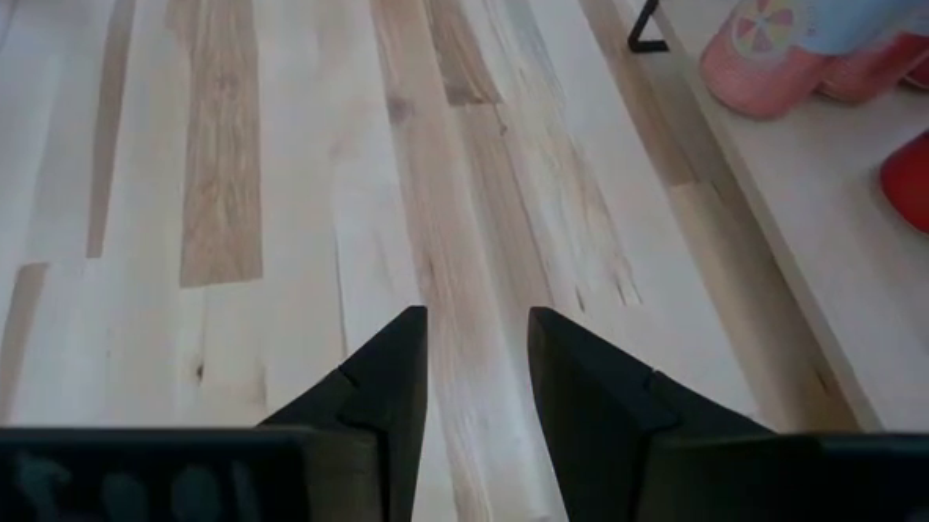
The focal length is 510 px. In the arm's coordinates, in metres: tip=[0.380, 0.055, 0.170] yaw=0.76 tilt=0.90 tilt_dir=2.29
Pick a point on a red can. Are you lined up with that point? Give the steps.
Red can: pixel (906, 167)
Going straight down, the gripper lands at: (435, 456)
Error right in the image ≈ 0.260 m
Error up in the image ≈ 0.141 m
Image right, in the arm's axes = (cos(yaw), sin(yaw)) = (cos(0.76), sin(0.76)) = (0.725, 0.689)
Image up, in the arm's axes = (-sin(yaw), cos(yaw)) = (-0.689, 0.725)
Move = error right × image right + error up × image up = 0.260 × (0.725, 0.689) + 0.141 × (-0.689, 0.725) = (0.091, 0.281) m
Goal = tip + move = (0.380, 0.055) + (0.091, 0.281) = (0.471, 0.336) m
Distance to move = √(0.091² + 0.281²) = 0.295 m
Lined up (within 0.02 m)? 0.295 ≥ 0.02, so no
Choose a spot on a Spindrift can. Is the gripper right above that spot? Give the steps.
Spindrift can: pixel (822, 2)
Going straight down, the gripper lands at: (435, 456)
Error right in the image ≈ 0.181 m
Error up in the image ≈ 0.186 m
Image right, in the arm's axes = (cos(yaw), sin(yaw)) = (cos(0.76), sin(0.76)) = (0.725, 0.689)
Image up, in the arm's axes = (-sin(yaw), cos(yaw)) = (-0.689, 0.725)
Move = error right × image right + error up × image up = 0.181 × (0.725, 0.689) + 0.186 × (-0.689, 0.725) = (0.003, 0.260) m
Goal = tip + move = (0.380, 0.055) + (0.003, 0.260) = (0.383, 0.315) m
Distance to move = √(0.003² + 0.260²) = 0.260 m
Lined up (within 0.02 m)? 0.260 ≥ 0.02, so no
